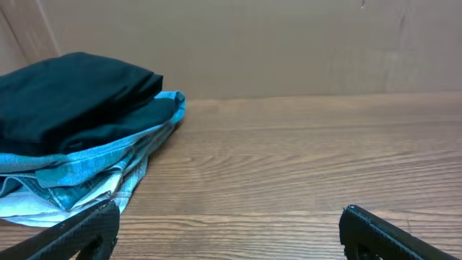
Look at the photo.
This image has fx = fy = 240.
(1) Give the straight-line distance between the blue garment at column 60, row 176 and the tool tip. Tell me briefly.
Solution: 27 cm away.
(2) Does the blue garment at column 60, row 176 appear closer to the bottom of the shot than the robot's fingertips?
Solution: No.
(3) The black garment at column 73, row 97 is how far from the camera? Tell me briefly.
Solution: About 28 cm.
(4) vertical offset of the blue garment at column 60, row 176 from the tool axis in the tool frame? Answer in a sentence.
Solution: Shift 10 cm down.
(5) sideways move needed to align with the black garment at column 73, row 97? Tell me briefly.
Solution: Something like 19 cm left.
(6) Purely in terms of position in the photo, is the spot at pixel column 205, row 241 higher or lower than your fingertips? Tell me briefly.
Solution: In the photo, the spot at pixel column 205, row 241 appears lower than the fingertips.
